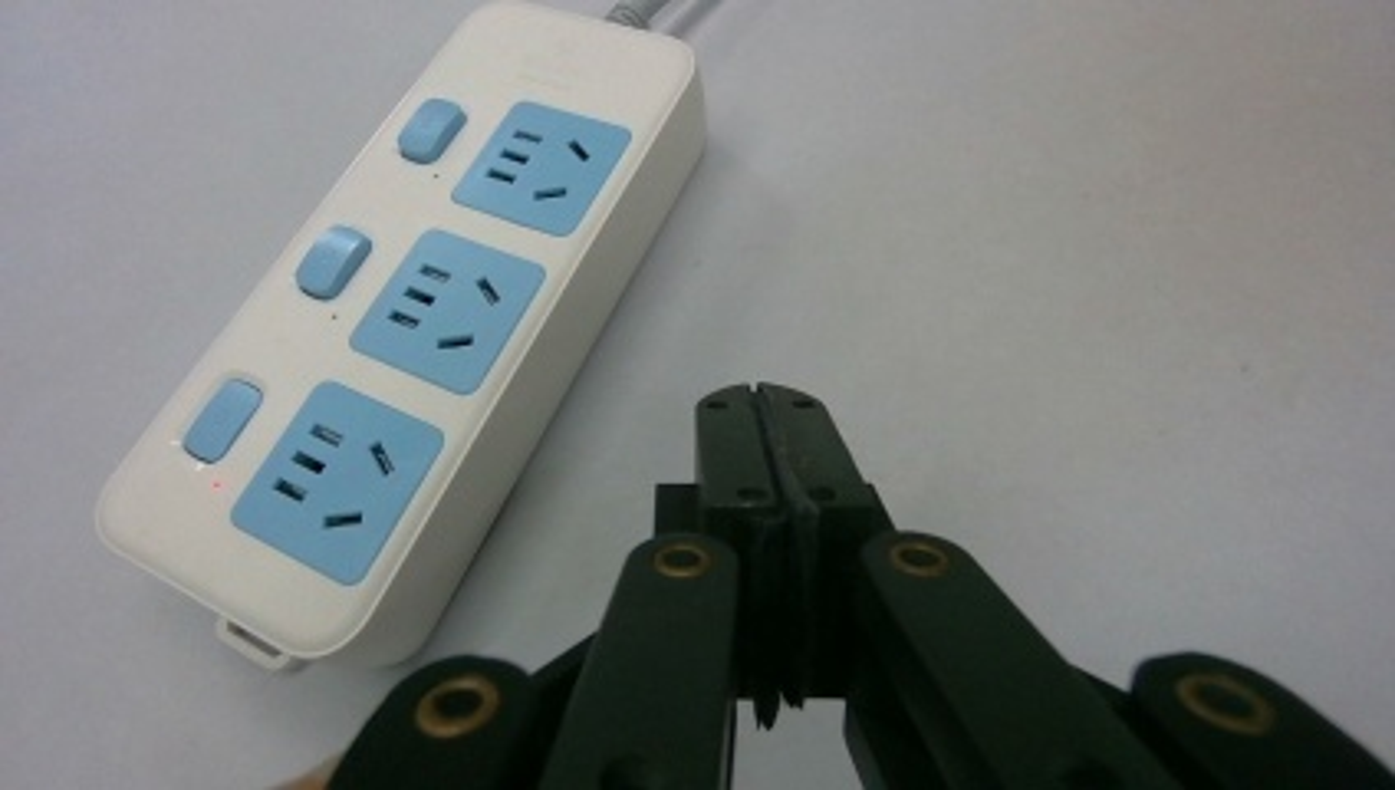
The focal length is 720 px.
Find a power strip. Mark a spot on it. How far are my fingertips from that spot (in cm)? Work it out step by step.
Where the fingertips would meet: pixel (758, 443), depth: about 11.4 cm
Power strip: pixel (310, 482), depth: about 14.4 cm
Ahead = object depth - fingertip depth = 14.4 - 11.4 = 3.0 cm
Right of the fingertips: about -8.8 cm
Down from the fingertips: about 1.0 cm
Straight-line distance = sqrt(ahead^2 + right^2 + down^2) = sqrt(3.0^2 + (-8.8)^2 + 1.0^2) = 9.4 cm
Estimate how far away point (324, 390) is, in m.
0.152
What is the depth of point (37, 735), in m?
0.158
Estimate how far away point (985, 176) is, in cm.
19.3
